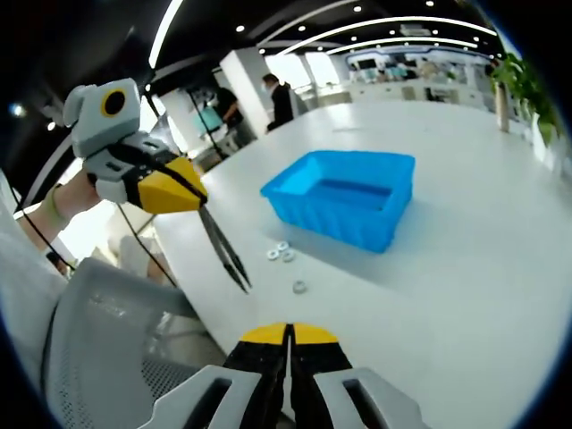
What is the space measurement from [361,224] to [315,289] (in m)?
0.07

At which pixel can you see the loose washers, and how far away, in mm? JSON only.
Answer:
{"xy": [283, 248], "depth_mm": 227}

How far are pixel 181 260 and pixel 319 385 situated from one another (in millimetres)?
326

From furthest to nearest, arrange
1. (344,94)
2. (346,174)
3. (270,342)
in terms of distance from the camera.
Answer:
1. (344,94)
2. (346,174)
3. (270,342)

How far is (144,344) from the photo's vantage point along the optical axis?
0.14 metres

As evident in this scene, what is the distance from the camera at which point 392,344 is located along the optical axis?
10.8 centimetres

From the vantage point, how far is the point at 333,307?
0.15m

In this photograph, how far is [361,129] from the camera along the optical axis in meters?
0.47

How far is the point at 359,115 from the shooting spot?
607 mm

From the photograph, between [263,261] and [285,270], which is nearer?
[285,270]

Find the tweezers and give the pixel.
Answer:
(224, 246)

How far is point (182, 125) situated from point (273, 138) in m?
3.62

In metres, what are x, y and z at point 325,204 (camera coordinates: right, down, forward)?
(0.035, -0.023, 0.176)

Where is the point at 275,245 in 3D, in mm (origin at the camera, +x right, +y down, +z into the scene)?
(-16, 21, 240)

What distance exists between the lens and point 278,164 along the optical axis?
0.46 meters

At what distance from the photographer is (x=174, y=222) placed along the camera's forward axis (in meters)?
0.46

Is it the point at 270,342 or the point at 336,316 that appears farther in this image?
the point at 336,316

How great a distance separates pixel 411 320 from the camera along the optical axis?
114 millimetres

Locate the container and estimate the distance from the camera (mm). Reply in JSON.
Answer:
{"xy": [357, 228], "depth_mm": 168}

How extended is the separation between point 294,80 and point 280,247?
511.4cm
